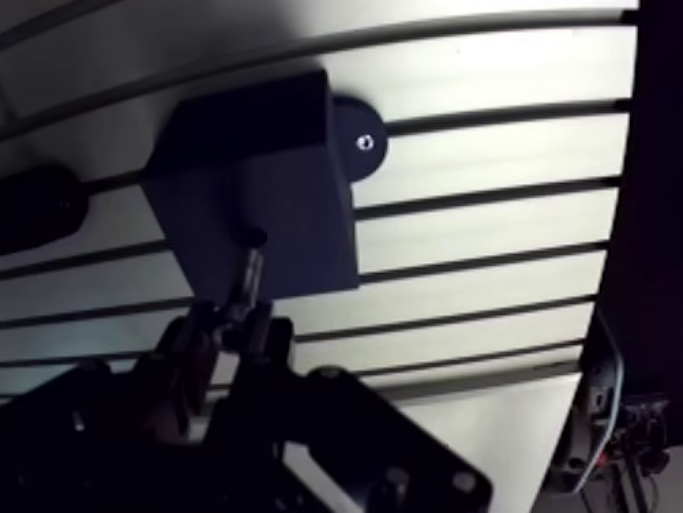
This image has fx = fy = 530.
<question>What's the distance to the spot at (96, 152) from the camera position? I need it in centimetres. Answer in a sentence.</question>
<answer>Seen from the camera, the spot at (96, 152) lies at a depth of 25.8 cm.</answer>
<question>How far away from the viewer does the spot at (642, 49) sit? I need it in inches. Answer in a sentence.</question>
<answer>From the lens, the spot at (642, 49) is about 44.3 in away.</answer>
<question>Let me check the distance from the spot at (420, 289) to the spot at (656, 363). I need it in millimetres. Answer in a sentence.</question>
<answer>In the real scene, the spot at (420, 289) and the spot at (656, 363) are separated by 2305 mm, point to point.</answer>
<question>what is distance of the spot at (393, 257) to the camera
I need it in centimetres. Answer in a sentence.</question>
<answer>From where the picture was taken, the spot at (393, 257) is about 31.2 cm away.</answer>
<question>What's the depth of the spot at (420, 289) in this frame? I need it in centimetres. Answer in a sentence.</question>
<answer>The distance from the camera to the spot at (420, 289) is 33.2 cm.</answer>
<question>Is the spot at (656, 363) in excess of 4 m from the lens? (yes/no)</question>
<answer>no</answer>
